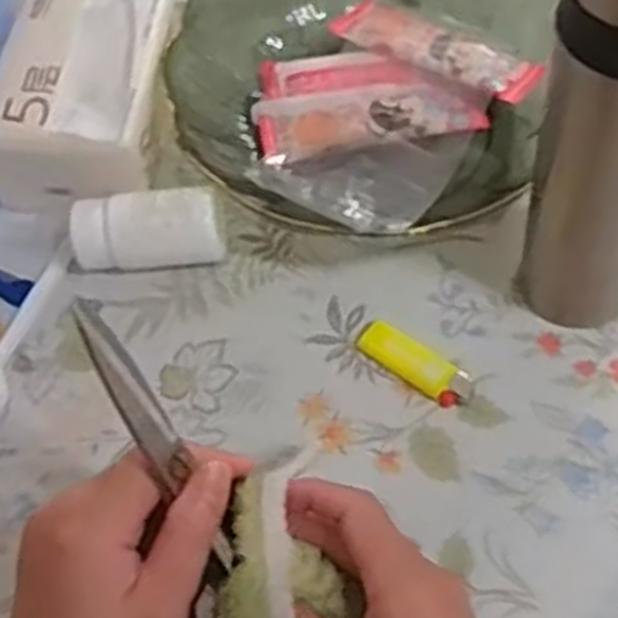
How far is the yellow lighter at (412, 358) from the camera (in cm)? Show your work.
Edges: (360, 330), (468, 397)
Physical size ~ 6.8 cm
Size in pixels = sqrt((468 - 360)**2 + (397 - 330)**2) = 127 px
Focal length ~ 940 px
Depth = focal length * physical size / size in pixels = 940 * 6.8 / 127 = 50.3 cm
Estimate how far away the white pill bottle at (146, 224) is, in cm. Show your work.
Edges: (68, 239), (221, 225)
Physical size ~ 8.5 cm
Size in pixels = sqrt((221 - 68)**2 + (239 - 225)**2) = 154 px
Depth = focal length * physical size / size in pixels = 940 * 8.5 / 154 = 51.9 cm
